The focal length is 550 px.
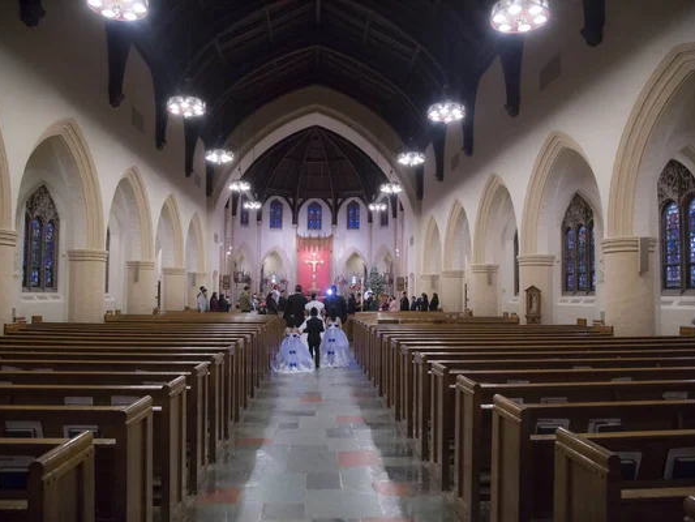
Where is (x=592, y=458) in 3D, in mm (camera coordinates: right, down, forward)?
(846, 682, 1914)

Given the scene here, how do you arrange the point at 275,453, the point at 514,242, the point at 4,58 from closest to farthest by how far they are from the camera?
the point at 275,453, the point at 4,58, the point at 514,242

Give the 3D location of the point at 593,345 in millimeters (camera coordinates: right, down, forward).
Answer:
(2672, 912, 6016)

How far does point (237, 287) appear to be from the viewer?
30.9 metres

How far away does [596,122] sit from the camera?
880 cm

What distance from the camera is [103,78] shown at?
1114cm

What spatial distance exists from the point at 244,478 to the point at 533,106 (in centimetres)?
953

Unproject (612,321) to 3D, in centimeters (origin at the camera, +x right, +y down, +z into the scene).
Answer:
(398, 91, 834)

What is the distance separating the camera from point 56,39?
9.04 meters

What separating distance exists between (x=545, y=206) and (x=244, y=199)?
879 inches

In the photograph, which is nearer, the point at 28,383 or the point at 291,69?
the point at 28,383

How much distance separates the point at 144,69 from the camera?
13.6 m

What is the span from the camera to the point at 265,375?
9.99m

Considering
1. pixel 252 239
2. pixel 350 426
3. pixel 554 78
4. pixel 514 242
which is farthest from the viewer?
pixel 252 239

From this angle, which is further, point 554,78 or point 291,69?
point 291,69

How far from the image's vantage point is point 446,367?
415 centimetres

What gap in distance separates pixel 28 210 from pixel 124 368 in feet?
34.8

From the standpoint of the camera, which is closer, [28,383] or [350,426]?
[28,383]

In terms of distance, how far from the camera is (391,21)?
14.2 metres

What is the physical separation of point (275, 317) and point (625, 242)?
7.81 m

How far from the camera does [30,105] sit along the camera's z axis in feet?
27.4

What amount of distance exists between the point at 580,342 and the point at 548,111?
5.64m

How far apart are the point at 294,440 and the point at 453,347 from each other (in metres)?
1.83
